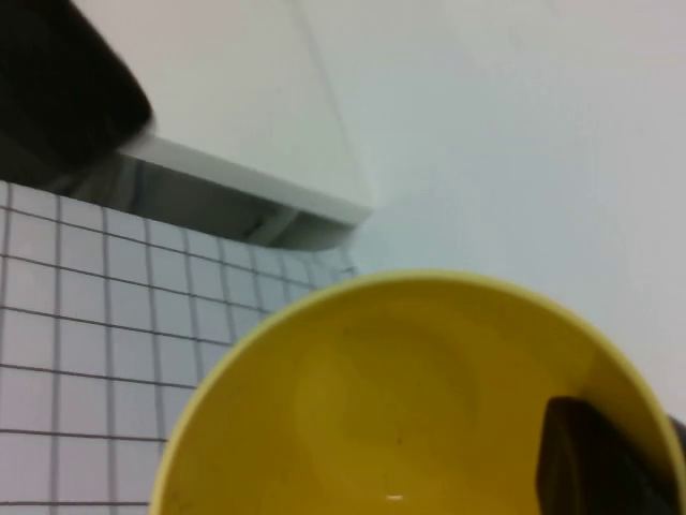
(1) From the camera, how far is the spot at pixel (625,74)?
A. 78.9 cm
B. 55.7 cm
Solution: B. 55.7 cm
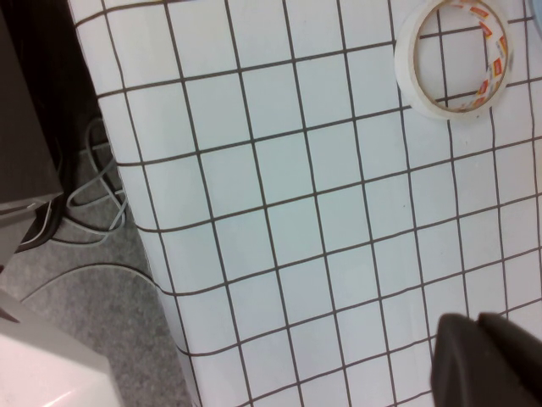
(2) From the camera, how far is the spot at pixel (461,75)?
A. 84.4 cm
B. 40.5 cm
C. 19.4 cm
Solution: B. 40.5 cm
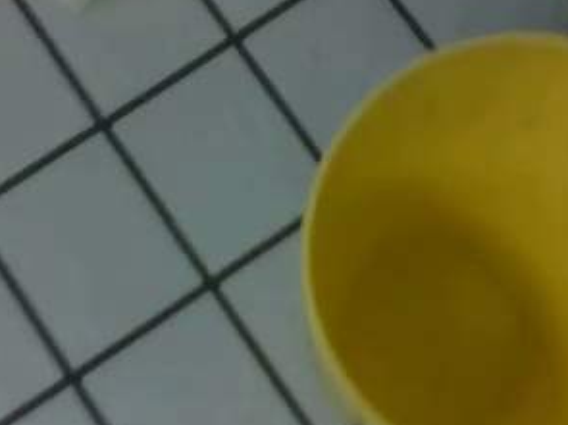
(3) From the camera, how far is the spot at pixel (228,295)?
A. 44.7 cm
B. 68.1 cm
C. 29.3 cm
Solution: C. 29.3 cm
